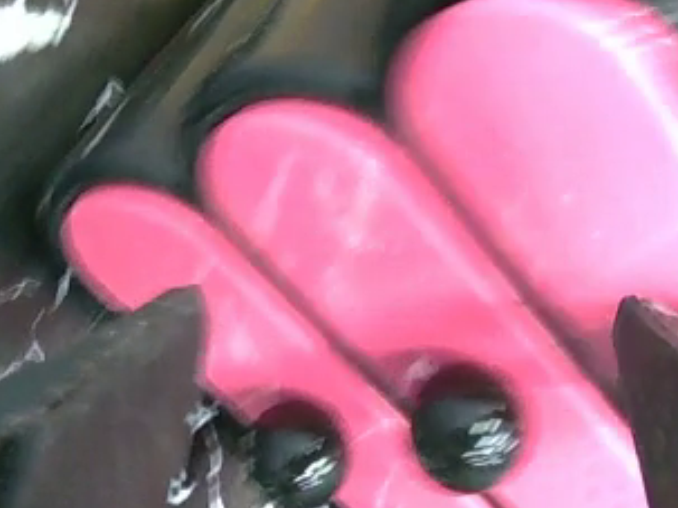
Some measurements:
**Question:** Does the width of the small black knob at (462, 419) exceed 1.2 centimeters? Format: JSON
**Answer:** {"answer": true}

